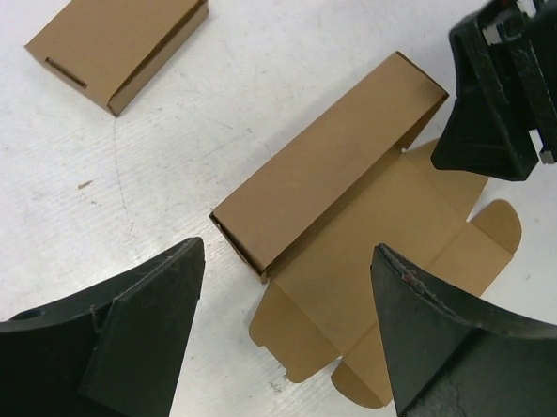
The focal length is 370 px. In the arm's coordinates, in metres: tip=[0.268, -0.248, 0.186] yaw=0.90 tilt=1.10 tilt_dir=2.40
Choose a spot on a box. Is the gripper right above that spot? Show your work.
Box: pixel (116, 34)
Spot straight below the gripper: (274, 260)
Offset right in the image ≈ -0.132 m
Offset up in the image ≈ 0.186 m
Image right, in the arm's axes = (cos(yaw), sin(yaw)) = (cos(0.90), sin(0.90)) = (0.622, 0.783)
Image up, in the arm's axes = (-sin(yaw), cos(yaw)) = (-0.783, 0.622)
Move = offset right * image right + offset up * image up = -0.132 * (0.622, 0.783) + 0.186 * (-0.783, 0.622) = (-0.228, 0.012) m
Target = tip + move = (0.268, -0.248) + (-0.228, 0.012) = (0.040, -0.236) m
Length of the move = sqrt((-0.228)^2 + 0.012^2) = 0.228 m
Lined up (within 0.02 m)? 0.228 >= 0.02, so no
